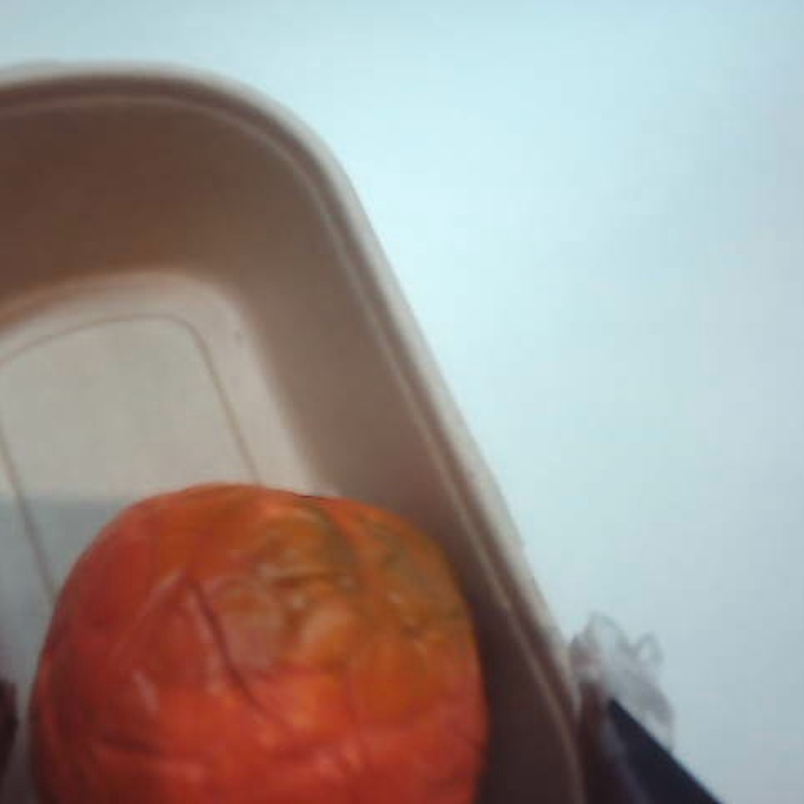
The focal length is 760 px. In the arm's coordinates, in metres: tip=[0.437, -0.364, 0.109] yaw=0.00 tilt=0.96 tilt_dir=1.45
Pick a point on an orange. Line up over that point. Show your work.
Orange: pixel (258, 645)
Where the gripper would land: (286, 708)
Gap right in the picture ≈ -0.004 m
Gap up in the picture ≈ 0.007 m
Picture right, in the arm's axes = (cos(yaw), sin(yaw)) = (cos(0.00), sin(0.00)) = (1.000, 0.000)
Picture up, in the arm's axes = (-sin(yaw), cos(yaw)) = (0.000, 1.000)
Move = gap right × picture right + gap up × picture up = -0.004 × (1.000, 0.000) + 0.007 × (0.000, 1.000) = (-0.004, 0.007) m
Target = tip + move = (0.437, -0.364) + (-0.004, 0.007) = (0.433, -0.357) m
Distance to move = √((-0.004)² + 0.007²) = 0.008 m
Lined up already (within 0.02 m)? 0.008 < 0.02, so yes
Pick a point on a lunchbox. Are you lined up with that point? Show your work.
Lunchbox: pixel (431, 419)
Where the gripper would land: (286, 708)
Gap right in the picture ≈ 0.026 m
Gap up in the picture ≈ 0.054 m
Picture right, in the arm's axes = (cos(yaw), sin(yaw)) = (cos(0.00), sin(0.00)) = (1.000, 0.000)
Picture up, in the arm's axes = (-sin(yaw), cos(yaw)) = (0.000, 1.000)
Move = gap right × picture right + gap up × picture up = 0.026 × (1.000, 0.000) + 0.054 × (0.000, 1.000) = (0.026, 0.054) m
Target = tip + move = (0.437, -0.364) + (0.026, 0.054) = (0.463, -0.310) m
Distance to move = √(0.026² + 0.054²) = 0.060 m
Lined up (within 0.02 m)? 0.060 ≥ 0.02, so no
